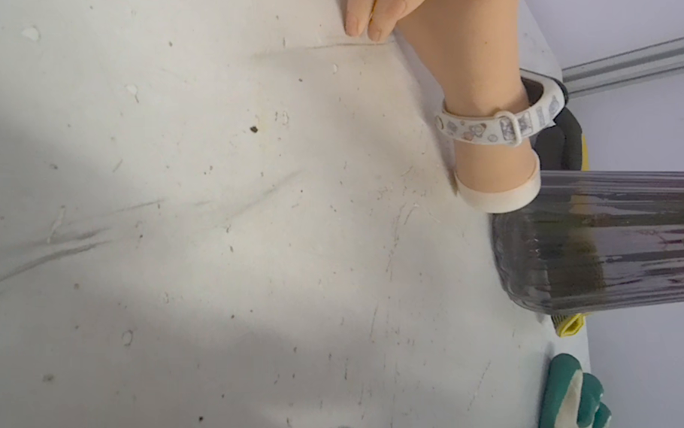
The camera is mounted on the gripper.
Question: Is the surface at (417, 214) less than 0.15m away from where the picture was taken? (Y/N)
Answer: N

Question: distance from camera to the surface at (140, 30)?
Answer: Roughly 0.150m from the viewpoint.

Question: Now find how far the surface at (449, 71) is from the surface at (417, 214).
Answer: Around 0.077m.

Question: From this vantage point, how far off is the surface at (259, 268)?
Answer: I'd estimate 0.191m.

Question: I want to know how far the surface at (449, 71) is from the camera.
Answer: Maybe 0.297m.

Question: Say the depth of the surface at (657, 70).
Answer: Looks like 0.779m.

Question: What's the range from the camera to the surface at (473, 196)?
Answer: Around 0.360m.

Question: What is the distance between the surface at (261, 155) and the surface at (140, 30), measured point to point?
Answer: Approximately 0.067m.

